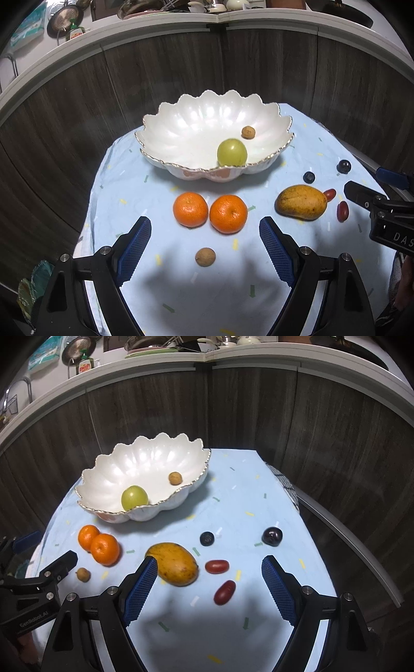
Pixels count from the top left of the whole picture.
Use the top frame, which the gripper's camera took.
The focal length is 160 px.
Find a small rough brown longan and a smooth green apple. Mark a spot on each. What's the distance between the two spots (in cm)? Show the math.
Small rough brown longan: pixel (248, 132), depth ≈ 29.9 cm
Smooth green apple: pixel (231, 152), depth ≈ 23.0 cm
Difference across the image ≈ 6.9 cm
Depth difference = 29.9 - 23.0 = 6.9 cm
Straight-line distance = sqrt(difference across the image^2 + depth difference^2) = sqrt(6.9^2 + 6.9^2) = 9.8 cm
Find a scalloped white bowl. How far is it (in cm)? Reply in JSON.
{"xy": [181, 129], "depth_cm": 34.9}
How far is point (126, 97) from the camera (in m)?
0.387
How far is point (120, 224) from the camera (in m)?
0.209
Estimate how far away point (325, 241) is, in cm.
15.4
